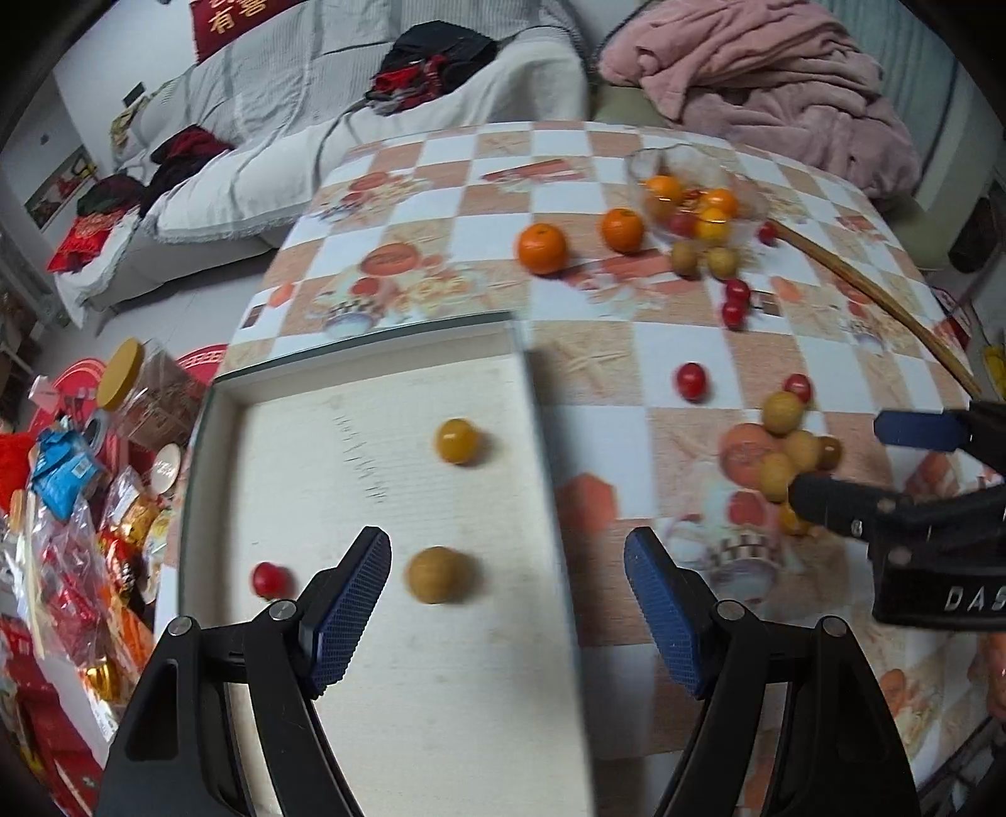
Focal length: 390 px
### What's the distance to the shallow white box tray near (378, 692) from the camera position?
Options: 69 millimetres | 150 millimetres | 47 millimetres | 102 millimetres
150 millimetres

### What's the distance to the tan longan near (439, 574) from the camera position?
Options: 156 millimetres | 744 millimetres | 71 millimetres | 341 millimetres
156 millimetres

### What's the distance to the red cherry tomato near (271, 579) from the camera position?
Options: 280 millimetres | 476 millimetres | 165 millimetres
165 millimetres

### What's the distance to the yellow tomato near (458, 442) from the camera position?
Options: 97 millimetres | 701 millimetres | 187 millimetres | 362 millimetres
187 millimetres

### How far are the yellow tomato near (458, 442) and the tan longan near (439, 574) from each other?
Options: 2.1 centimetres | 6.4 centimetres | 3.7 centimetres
6.4 centimetres

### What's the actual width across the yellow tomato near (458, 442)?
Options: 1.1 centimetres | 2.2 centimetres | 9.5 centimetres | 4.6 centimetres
2.2 centimetres

